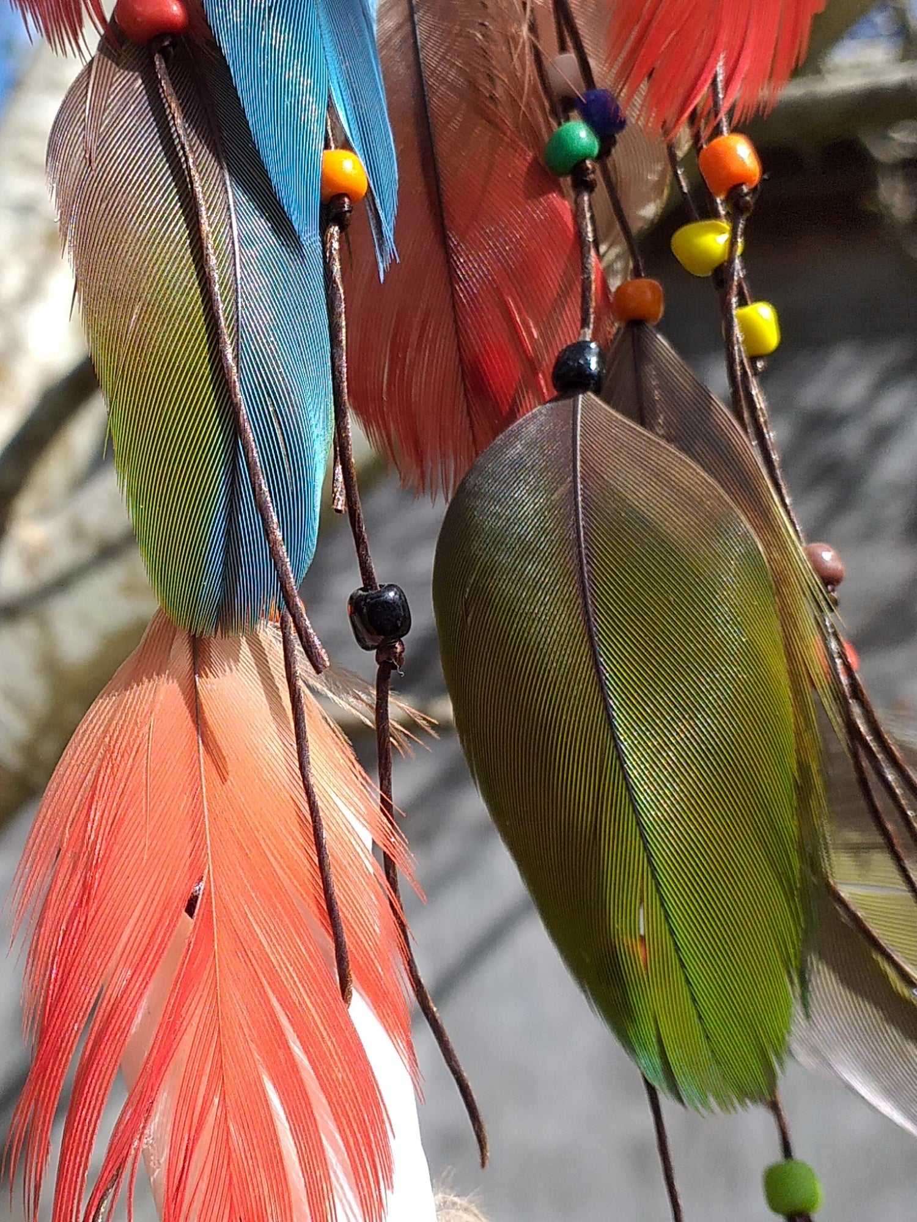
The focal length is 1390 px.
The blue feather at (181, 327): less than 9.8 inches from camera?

Yes.

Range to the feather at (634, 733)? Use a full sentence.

Measured from the camera, the feather at (634, 733) is 5.7 inches away.

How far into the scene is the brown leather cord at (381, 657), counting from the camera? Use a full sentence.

The distance between the lens and the brown leather cord at (381, 657) is 5.6 inches.

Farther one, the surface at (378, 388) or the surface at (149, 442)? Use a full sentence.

Comparing the surface at (149, 442) and the surface at (378, 388), the more distant object is the surface at (378, 388).

